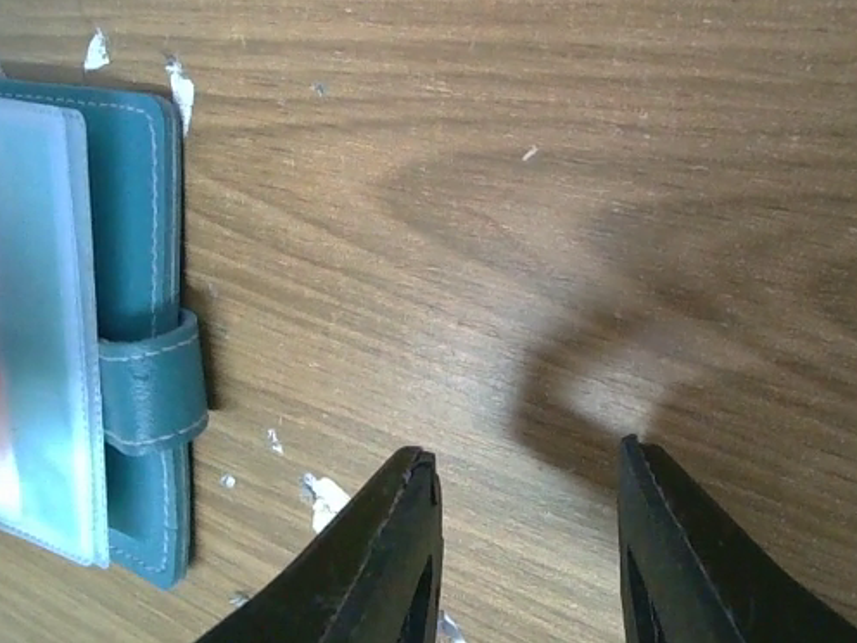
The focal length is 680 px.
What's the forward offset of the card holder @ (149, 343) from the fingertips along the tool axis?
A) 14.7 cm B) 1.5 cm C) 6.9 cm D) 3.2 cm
D
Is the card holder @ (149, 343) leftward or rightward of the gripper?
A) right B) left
B
